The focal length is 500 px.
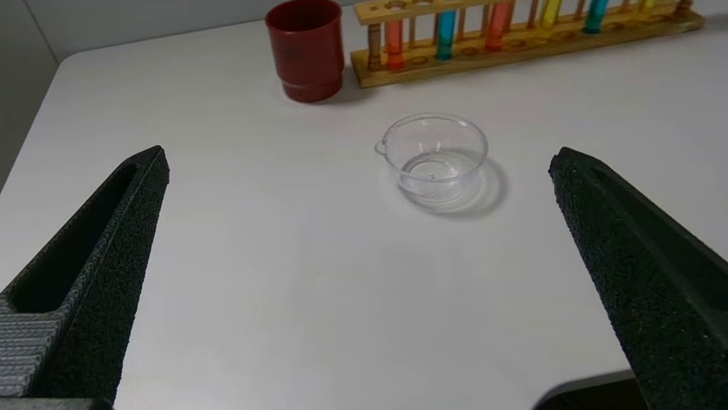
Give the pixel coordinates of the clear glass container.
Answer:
(436, 157)

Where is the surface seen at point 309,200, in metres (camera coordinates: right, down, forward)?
(-0.050, -0.005, 0.444)

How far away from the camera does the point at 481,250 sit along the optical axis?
39.7 cm

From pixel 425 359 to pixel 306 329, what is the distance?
0.084m

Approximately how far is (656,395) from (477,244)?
31.4 cm

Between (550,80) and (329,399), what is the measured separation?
40.4cm

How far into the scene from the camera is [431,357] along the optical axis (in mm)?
340

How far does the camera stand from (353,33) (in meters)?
0.634

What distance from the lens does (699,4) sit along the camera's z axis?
63.7cm

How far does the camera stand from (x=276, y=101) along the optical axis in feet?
1.795

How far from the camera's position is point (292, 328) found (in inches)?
14.11

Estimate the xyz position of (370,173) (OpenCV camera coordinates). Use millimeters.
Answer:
(5, -29, 462)

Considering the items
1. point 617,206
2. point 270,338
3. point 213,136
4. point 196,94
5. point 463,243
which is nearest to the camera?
point 617,206

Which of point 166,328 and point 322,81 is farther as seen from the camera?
point 322,81

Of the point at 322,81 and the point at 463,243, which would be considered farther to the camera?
the point at 322,81

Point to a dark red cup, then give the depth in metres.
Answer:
(306, 47), 0.495 metres

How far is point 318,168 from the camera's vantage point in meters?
0.470

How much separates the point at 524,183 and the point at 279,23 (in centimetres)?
30.5

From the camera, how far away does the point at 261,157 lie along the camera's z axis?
486 mm
